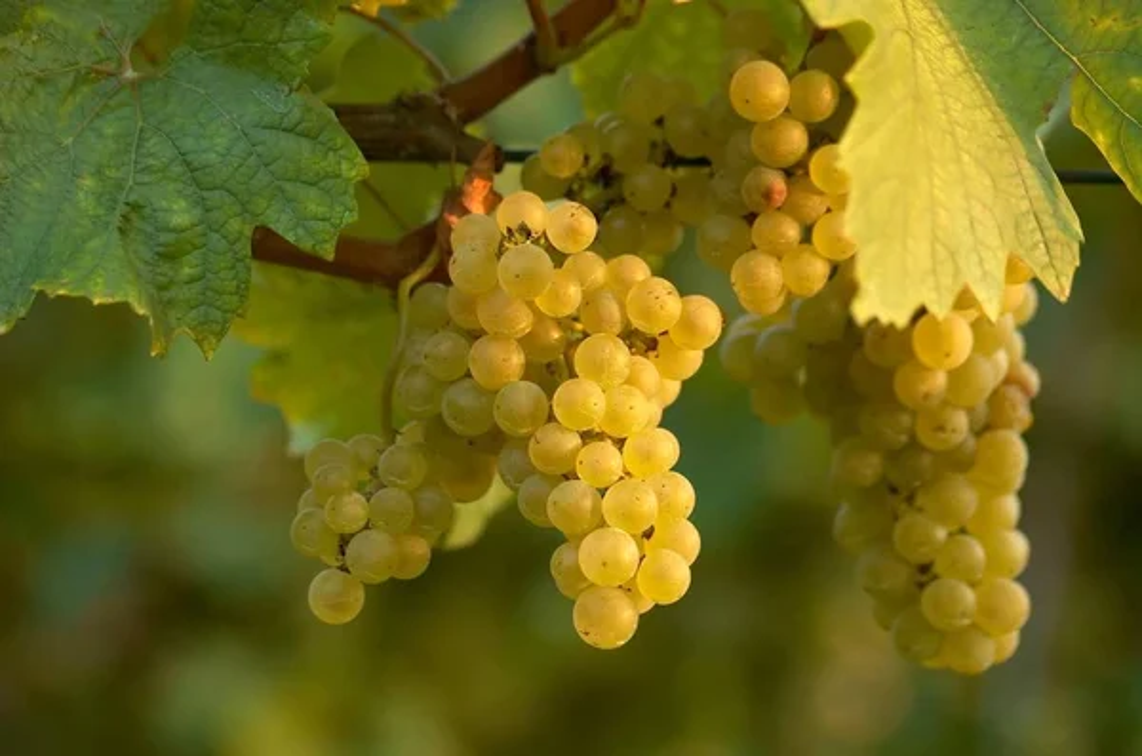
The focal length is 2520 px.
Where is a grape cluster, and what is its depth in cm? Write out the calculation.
Pixel: (882, 393)
Edges: (739, 73), (1002, 661)
Apparent size = √((1002 − 739)² + (661 − 73)²) = 644 px
Real size ≈ 15.5 cm
Distance = focal length × real size / apparent size = 2520 × 15.5 / 644 = 60.7 cm
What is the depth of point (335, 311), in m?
0.66
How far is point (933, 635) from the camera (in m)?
0.62
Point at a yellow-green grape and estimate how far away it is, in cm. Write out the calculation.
Pixel: (606, 617)
Edges: (575, 600), (632, 635)
Apparent size = √((632 − 575)² + (635 − 600)²) = 67 px
Real size ≈ 1.4 cm
Distance = focal length × real size / apparent size = 2520 × 1.4 / 67 = 52.7 cm
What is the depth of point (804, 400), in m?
0.62
